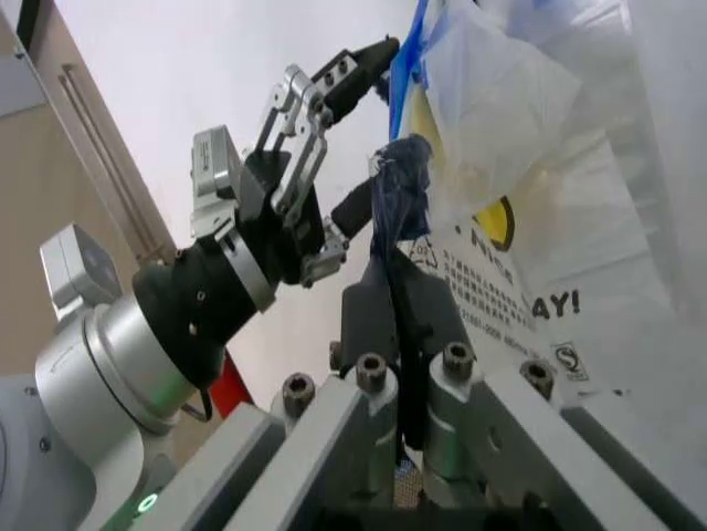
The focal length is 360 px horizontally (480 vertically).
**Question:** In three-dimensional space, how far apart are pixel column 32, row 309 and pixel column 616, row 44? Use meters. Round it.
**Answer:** Around 2.16 meters.

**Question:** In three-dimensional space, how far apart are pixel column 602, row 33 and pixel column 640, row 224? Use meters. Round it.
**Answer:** Around 0.15 meters.

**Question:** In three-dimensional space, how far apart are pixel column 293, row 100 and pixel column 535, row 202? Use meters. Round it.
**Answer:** Around 0.33 meters.

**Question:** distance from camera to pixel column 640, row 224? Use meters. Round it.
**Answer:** I'd say 0.37 meters.

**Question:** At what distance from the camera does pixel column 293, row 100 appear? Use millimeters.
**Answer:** 190 millimeters or so.

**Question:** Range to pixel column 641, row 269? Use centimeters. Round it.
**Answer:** Maybe 38 centimeters.

